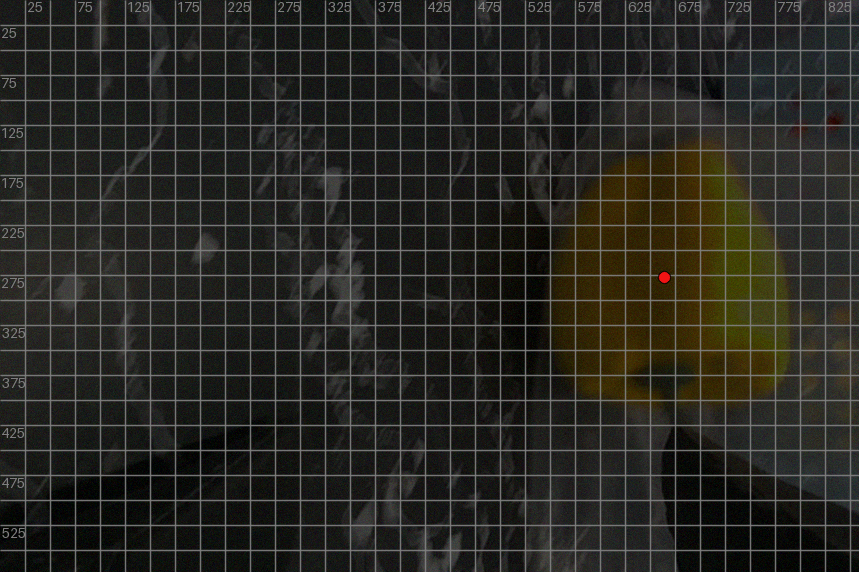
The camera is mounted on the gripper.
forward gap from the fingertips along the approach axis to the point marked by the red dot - 6.0 cm.
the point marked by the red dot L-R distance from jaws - Right by 5.2 cm.
